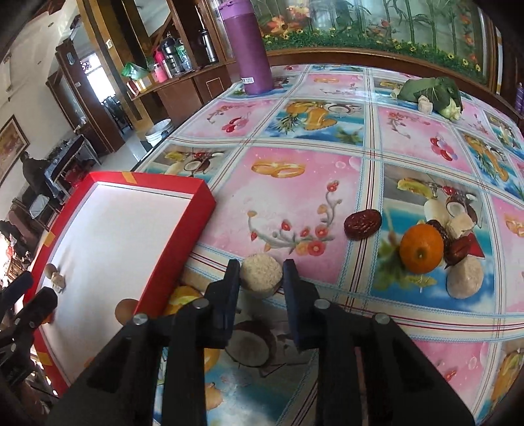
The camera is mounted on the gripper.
- Tell me how far it is between the pale rice cake located at (261, 273) and the red tray located at (183, 244). Give it in millimeters. Reply in plain English.
- The red tray located at (183, 244) lies at a distance from the pale rice cake located at (261, 273) of about 64 mm.
- the pale rice cake located at (261, 273), width
Give it in millimeters. Reply in plain English.
- Edge to edge, the pale rice cake located at (261, 273) spans 27 mm.
- Given the pale rice cake located at (261, 273) and the red tray located at (183, 244), return the one farther from the camera. Reply in plain English.
- Measured from the camera, the farther of the pale rice cake located at (261, 273) and the red tray located at (183, 244) is the red tray.
